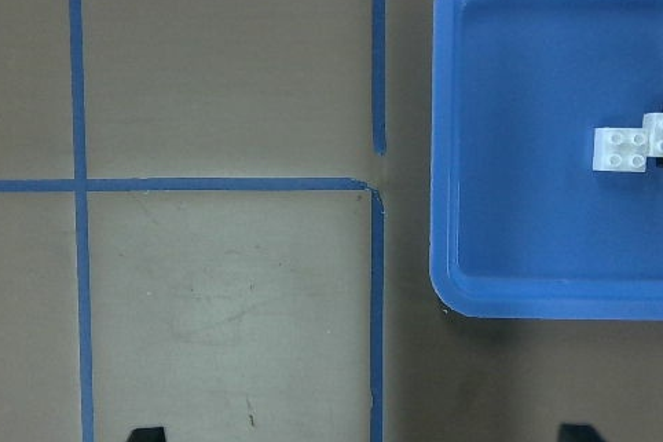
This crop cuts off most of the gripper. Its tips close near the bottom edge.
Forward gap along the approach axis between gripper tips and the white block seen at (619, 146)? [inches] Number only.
13
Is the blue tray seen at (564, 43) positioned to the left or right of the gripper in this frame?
right
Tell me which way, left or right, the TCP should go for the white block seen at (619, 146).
right
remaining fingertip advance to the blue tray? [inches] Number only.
14
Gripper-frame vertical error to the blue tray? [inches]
up by 6
